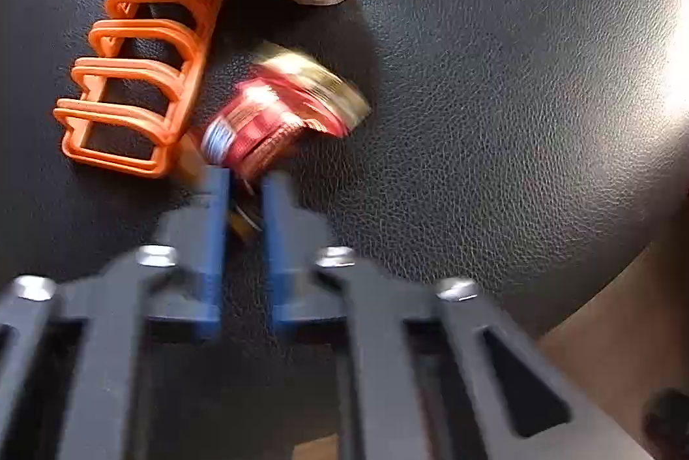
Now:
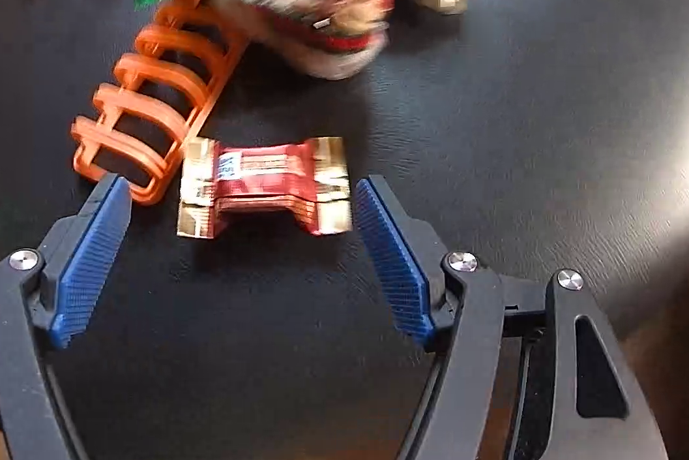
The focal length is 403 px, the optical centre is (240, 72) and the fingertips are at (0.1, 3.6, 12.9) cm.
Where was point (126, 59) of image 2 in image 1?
[99, 26]
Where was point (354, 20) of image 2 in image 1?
out of view
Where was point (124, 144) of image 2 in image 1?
[119, 115]
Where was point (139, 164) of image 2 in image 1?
[139, 132]
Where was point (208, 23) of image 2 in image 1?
out of view
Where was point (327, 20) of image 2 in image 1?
out of view
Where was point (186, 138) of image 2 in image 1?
[183, 93]
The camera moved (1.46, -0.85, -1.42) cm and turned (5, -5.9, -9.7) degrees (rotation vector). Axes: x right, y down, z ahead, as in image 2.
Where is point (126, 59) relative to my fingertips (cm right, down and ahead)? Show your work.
Same point in image 1: (99, 26)
Lens distortion: too large to triangulate
Depth by eye ~ 19.1 cm
Right of the camera ~ -5.6 cm
Down from the camera ~ -0.6 cm
From the fingertips = (right, down, depth) - fingertips = (-5.6, -0.6, 19.1) - (0.1, 3.6, 12.9) = (-5.7, -4.2, 6.2) cm
If I closed now, would that point be between the fingertips? no
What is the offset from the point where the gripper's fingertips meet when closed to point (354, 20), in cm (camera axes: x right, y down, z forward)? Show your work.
Same point in image 1: out of view, so can't triangulate
Depth by eye ~ 13.9 cm
Right of the camera ~ 4.1 cm
Down from the camera ~ -1.8 cm
From the fingertips = (right, down, depth) - fingertips = (4.1, -1.8, 13.9) - (0.1, 3.6, 12.9) = (4.0, -5.4, 1.0) cm
If I closed now, would that point be between the fingertips? no
